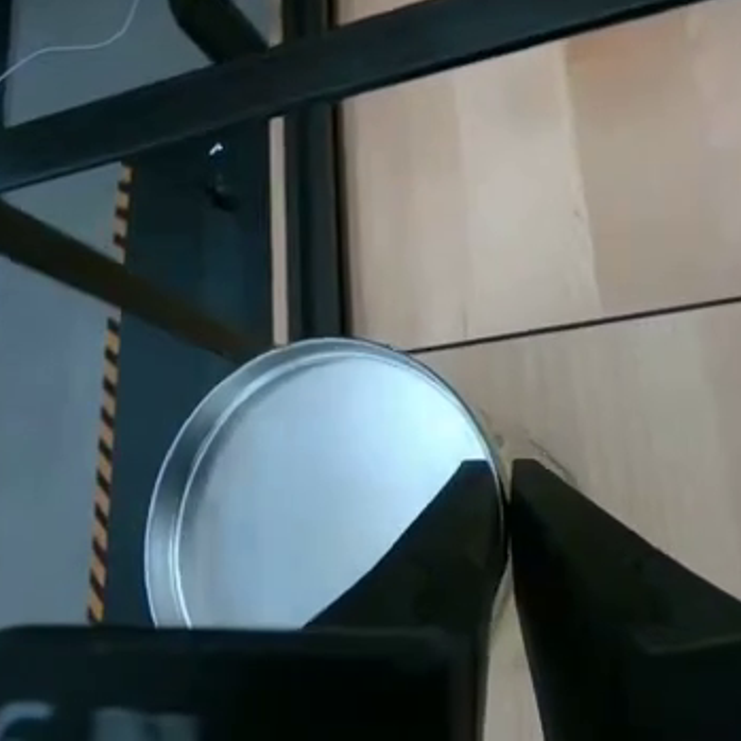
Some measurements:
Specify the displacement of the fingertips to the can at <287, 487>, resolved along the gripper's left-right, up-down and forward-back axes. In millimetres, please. 35 millimeters to the left; 4 millimeters down; 7 millimeters forward
